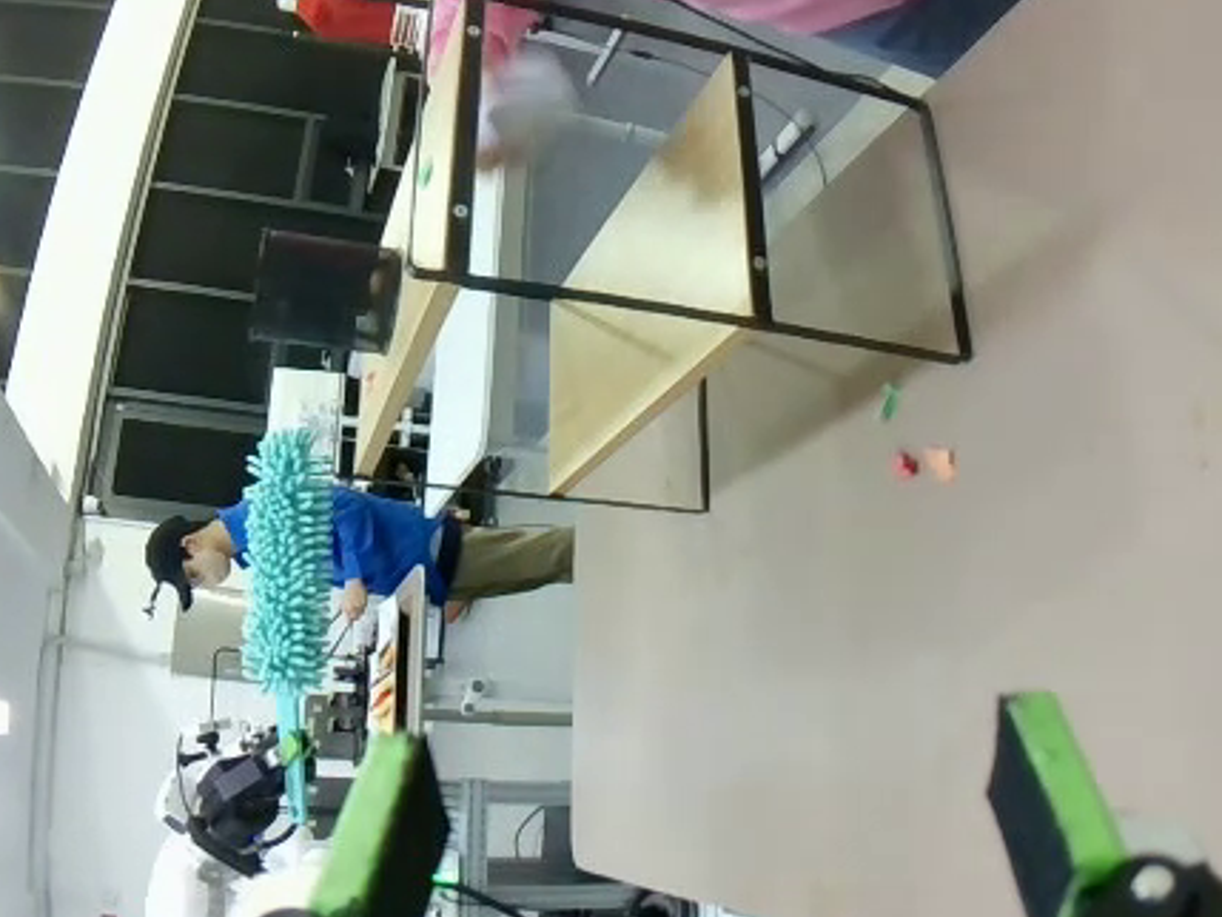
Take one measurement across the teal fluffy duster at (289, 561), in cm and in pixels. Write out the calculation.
Physical size ~ 7.9 cm
Edges: (250, 561), (327, 562)
Size in pixels = sqrt((327 - 250)**2 + (562 - 561)**2) = 77 px
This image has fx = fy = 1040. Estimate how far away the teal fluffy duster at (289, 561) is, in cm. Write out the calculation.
Depth = focal length * physical size / size in pixels = 1040 * 7.9 / 77 = 106.7 cm
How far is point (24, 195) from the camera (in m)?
5.335
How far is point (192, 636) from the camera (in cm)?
480.1
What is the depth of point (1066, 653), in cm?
51.5
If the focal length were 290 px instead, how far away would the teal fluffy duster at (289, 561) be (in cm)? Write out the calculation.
Depth = focal length * physical size / size in pixels = 290 * 7.9 / 77 = 29.8 cm
